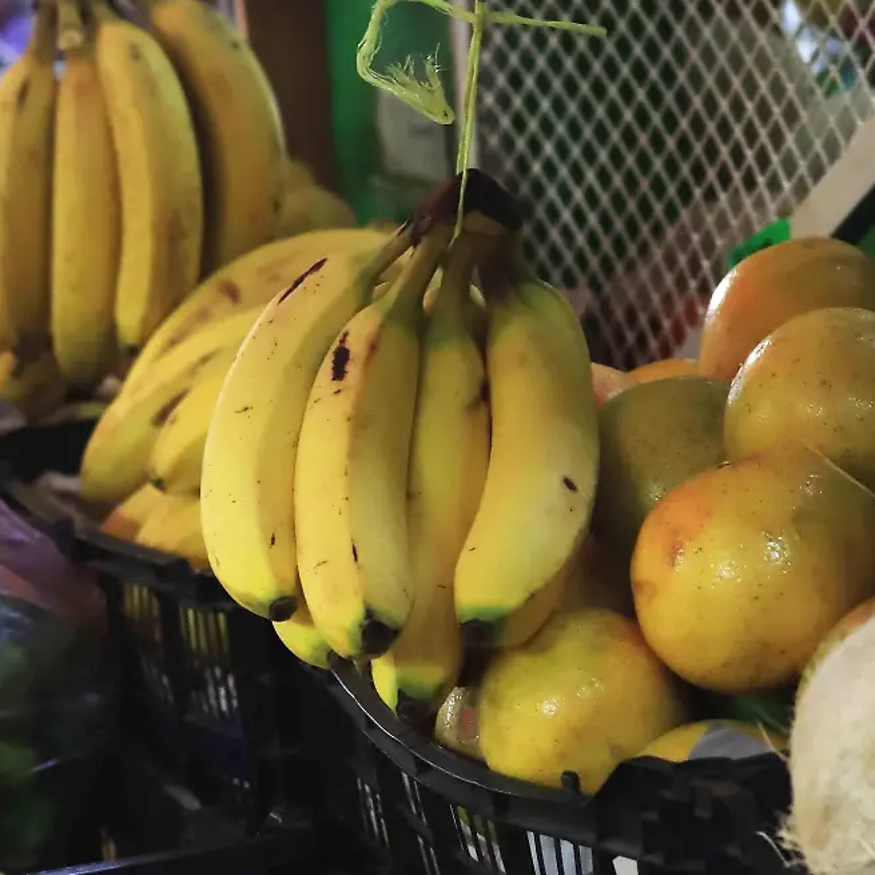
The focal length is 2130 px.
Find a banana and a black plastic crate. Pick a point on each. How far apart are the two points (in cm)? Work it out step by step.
Banana: at (440, 493), depth ~ 81.3 cm
Black plastic crate: at (197, 675), depth ~ 100.8 cm
Difference in the image plane ~ 13.8 cm
Depth difference = 100.8 - 81.3 = 19.5 cm
Total distance = sqrt(difference in the image plane**2 + depth difference**2) = sqrt(13.8**2 + 19.5**2) = 23.9 cm
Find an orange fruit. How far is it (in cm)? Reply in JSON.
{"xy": [755, 569], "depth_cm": 74.1}
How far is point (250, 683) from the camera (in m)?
0.972
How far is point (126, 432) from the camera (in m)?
1.106
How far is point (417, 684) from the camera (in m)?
0.799
